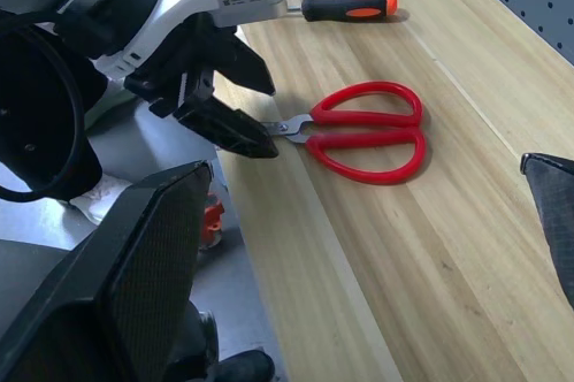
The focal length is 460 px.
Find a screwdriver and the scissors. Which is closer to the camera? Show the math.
Screwdriver: at (364, 5), depth ≈ 40.3 cm
Scissors: at (407, 131), depth ≈ 32.1 cm
Compare the depths: 32.1 < 40.3
Closer: scissors
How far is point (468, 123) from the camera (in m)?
0.33
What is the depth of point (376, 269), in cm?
26.6
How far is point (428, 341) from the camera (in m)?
0.24
